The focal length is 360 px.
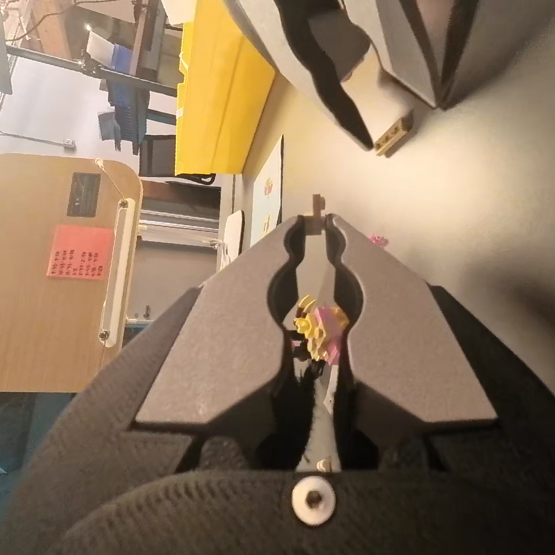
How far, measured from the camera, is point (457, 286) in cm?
13.0

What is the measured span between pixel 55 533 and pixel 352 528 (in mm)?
41

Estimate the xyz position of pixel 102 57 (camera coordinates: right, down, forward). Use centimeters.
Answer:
(-96.5, -126.1, 210.0)

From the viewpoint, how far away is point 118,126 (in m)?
2.52

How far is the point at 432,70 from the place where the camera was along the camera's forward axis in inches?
5.32

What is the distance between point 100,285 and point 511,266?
1.831 feet

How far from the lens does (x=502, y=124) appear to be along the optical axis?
114 mm

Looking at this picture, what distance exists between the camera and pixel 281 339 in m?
0.08

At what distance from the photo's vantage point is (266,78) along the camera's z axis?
442mm

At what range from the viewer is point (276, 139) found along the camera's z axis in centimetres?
40.7

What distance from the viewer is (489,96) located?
120 mm

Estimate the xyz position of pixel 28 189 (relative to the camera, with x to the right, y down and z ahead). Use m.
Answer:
(-0.364, -0.136, 0.581)

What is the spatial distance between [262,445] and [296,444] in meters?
0.03

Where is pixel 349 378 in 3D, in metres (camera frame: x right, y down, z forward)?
(0.016, 0.021, 0.075)

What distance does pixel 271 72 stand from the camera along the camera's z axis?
1.430 ft
